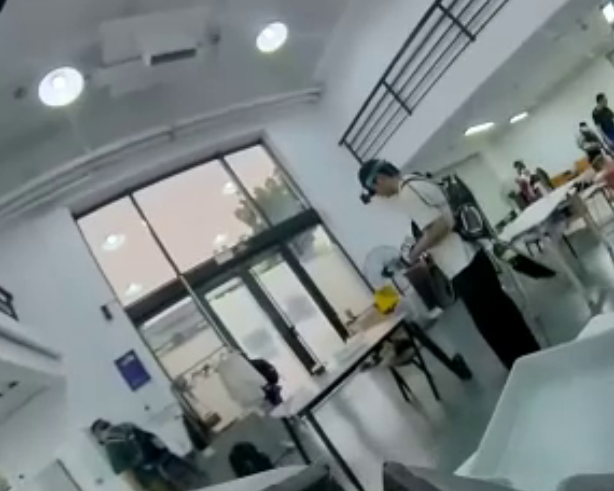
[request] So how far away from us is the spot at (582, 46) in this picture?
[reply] about 307.0 cm
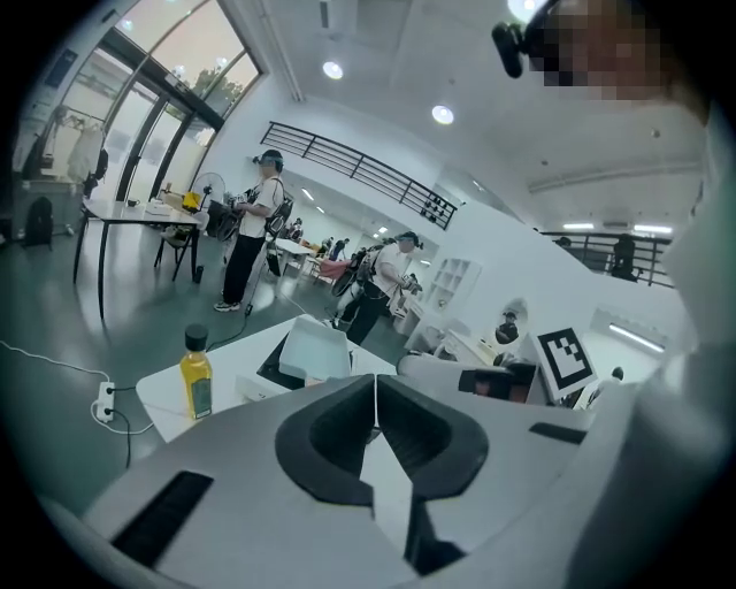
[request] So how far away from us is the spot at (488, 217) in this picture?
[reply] about 289.6 cm
